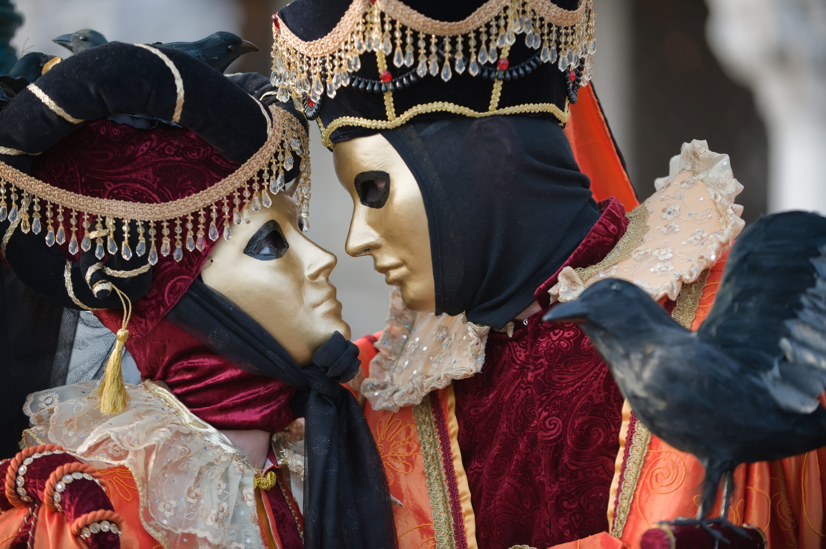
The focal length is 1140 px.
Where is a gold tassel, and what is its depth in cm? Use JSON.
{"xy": [112, 368], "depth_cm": 107.5}
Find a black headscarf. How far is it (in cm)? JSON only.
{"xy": [325, 414], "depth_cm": 112.7}
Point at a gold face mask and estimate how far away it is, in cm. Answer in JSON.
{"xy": [387, 217], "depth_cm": 110.3}
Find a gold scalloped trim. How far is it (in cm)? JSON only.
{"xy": [441, 109], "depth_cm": 109.0}
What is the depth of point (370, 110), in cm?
110.6
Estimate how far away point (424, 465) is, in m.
1.150
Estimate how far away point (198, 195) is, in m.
1.089
